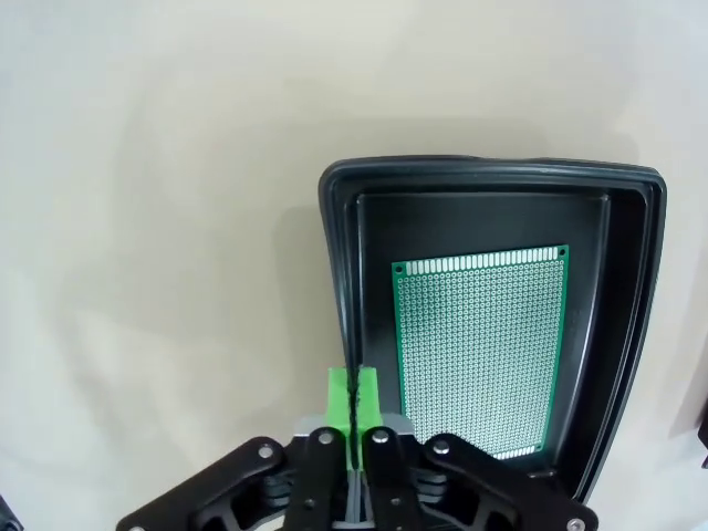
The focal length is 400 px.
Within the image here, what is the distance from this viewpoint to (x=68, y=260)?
15.6 cm

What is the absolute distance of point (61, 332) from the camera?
16.8cm

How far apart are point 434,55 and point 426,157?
0.168 ft

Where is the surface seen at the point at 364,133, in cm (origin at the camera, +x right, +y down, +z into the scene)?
(0.4, -5.2, 14.6)

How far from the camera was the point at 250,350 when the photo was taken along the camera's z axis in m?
0.172

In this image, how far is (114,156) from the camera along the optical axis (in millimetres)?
144

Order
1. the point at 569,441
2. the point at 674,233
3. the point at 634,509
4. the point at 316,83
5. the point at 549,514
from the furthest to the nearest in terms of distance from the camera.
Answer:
the point at 634,509
the point at 569,441
the point at 674,233
the point at 316,83
the point at 549,514

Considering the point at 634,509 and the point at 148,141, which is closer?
the point at 148,141

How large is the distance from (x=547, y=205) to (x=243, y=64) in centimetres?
13.7

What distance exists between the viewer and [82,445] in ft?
0.629

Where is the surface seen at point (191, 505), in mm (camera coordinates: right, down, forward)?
(-38, 54, 76)

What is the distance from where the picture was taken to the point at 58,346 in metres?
0.170

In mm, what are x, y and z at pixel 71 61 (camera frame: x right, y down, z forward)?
(-128, -95, 129)

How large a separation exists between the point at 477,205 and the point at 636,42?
0.120 metres

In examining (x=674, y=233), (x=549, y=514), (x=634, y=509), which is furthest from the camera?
(x=634, y=509)

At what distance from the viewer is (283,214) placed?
0.154m

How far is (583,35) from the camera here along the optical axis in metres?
0.132

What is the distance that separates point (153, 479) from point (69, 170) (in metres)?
0.182

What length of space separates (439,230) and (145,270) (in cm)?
12.8

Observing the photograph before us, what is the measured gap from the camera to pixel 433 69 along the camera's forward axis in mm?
138

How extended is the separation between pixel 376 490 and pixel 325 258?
96 mm

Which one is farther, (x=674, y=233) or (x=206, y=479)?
(x=674, y=233)

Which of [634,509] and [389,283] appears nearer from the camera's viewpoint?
[389,283]
